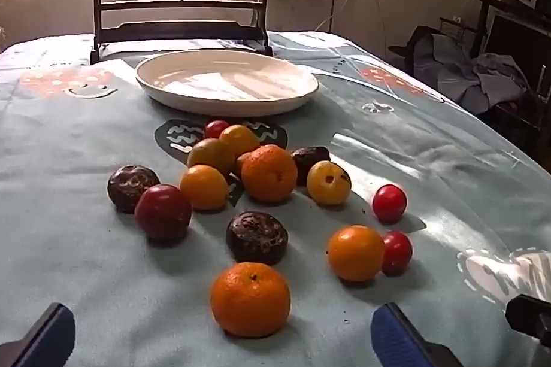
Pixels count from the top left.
* **the dark red tomato located at [399, 251] or the small orange located at [269, 173] nearer camera:** dark red tomato
* **the white plate vs the orange fruit located at [250, 297] farther:** white plate
* **estimated width of the orange fruit located at [250, 297] (meters):** 0.04
* **the small orange located at [269, 173] grasp width (meters):** 0.05
